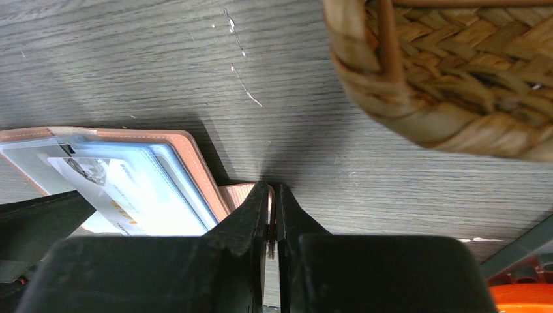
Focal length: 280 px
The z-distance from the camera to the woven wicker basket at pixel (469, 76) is 50mm.
